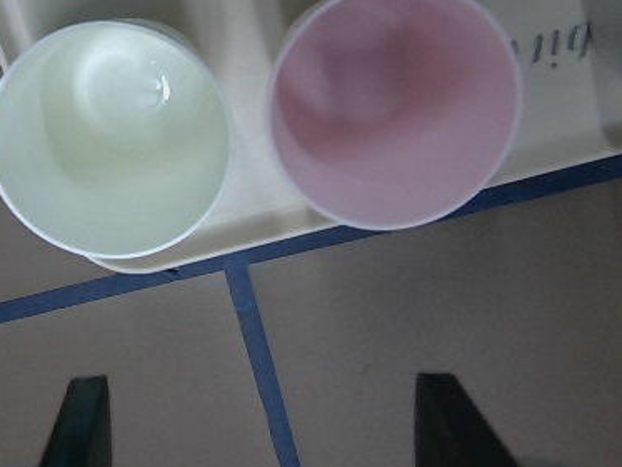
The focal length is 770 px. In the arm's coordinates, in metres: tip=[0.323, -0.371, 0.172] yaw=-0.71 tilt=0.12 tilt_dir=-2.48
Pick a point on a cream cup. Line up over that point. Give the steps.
Cream cup: at (107, 137)
Spot straight below the gripper: (242, 177)
Gap right in the image ≈ -0.056 m
Gap up in the image ≈ 0.019 m
Image right, in the arm's axes = (cos(yaw), sin(yaw)) = (cos(-0.71), sin(-0.71)) = (0.758, -0.652)
Image up, in the arm's axes = (-sin(yaw), cos(yaw)) = (0.652, 0.758)
Move = gap right × image right + gap up × image up = -0.056 × (0.758, -0.652) + 0.019 × (0.652, 0.758) = (-0.030, 0.051) m
New position = tip + move = (0.323, -0.371) + (-0.030, 0.051) = (0.293, -0.320) m
Distance to move = √((-0.030)² + 0.051²) = 0.059 m
Already lined up (within 0.02 m)? 0.059 ≥ 0.02, so no
